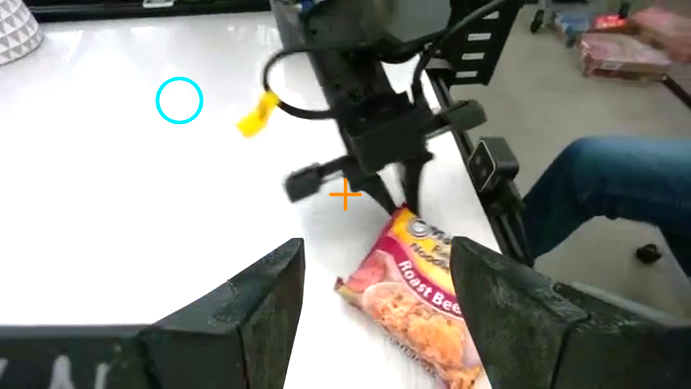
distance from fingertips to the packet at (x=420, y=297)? 17.3cm
